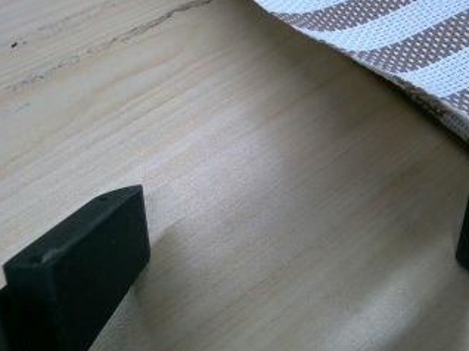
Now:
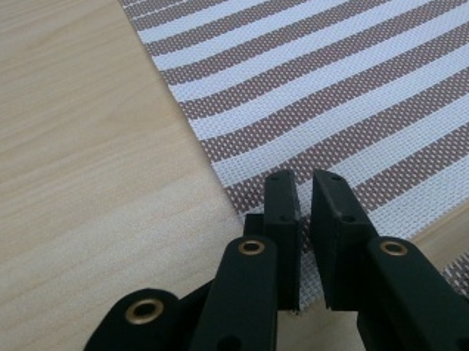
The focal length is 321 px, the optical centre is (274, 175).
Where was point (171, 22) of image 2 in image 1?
out of view
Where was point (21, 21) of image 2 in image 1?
out of view
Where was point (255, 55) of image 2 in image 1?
out of view
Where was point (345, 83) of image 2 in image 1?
out of view
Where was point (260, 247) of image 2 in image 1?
on the gripper
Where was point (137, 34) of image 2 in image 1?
out of view
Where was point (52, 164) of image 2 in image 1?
out of view
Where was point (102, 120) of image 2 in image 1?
out of view
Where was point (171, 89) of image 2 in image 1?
out of view
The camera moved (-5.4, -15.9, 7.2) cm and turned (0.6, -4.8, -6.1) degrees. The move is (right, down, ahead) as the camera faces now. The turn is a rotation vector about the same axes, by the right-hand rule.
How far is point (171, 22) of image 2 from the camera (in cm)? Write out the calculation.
In image 1: out of view, so can't triangulate
Estimated depth ≈ 16.7 cm
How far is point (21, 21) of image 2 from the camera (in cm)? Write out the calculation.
In image 1: out of view, so can't triangulate
Estimated depth ≈ 17.2 cm
